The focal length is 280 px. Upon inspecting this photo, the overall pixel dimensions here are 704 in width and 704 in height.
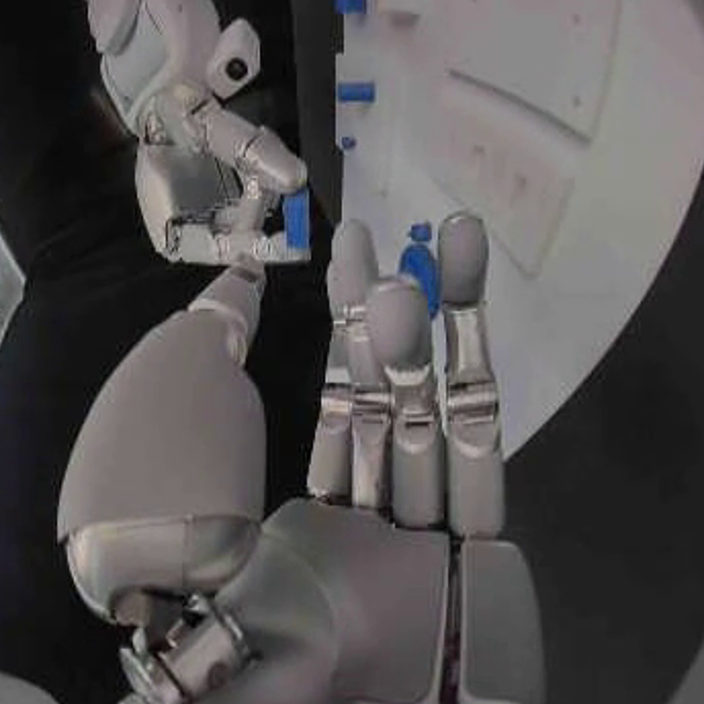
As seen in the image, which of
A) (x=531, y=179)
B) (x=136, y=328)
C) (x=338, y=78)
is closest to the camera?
(x=531, y=179)

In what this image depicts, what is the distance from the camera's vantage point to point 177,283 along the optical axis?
0.97m

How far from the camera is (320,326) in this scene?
859 millimetres

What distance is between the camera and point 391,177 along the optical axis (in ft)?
0.86

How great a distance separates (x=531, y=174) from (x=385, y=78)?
167 mm

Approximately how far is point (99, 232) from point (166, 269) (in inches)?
28.44

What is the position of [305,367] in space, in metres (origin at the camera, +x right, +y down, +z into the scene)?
(-0.129, 0.035, 0.777)

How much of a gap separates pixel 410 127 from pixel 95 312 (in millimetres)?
1330

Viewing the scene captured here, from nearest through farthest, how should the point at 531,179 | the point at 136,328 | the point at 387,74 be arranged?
the point at 531,179, the point at 387,74, the point at 136,328

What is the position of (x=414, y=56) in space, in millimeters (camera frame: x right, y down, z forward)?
(59, -188, 175)

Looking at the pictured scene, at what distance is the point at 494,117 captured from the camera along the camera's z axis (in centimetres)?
13.3

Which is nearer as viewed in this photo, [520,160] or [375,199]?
[520,160]

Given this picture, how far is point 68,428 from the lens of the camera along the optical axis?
1.943ft

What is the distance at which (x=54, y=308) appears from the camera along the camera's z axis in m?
0.85

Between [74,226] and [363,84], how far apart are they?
1.82 meters

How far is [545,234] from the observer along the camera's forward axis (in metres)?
0.13

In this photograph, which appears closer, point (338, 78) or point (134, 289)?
point (338, 78)

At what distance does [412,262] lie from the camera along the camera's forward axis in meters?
0.25

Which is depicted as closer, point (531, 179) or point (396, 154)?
point (531, 179)

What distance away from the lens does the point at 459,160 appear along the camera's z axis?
6.71 inches

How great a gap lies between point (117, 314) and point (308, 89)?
1.01 m

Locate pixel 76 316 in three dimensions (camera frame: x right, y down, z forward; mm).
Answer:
(-1221, -125, 838)

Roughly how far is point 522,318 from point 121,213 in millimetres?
1884
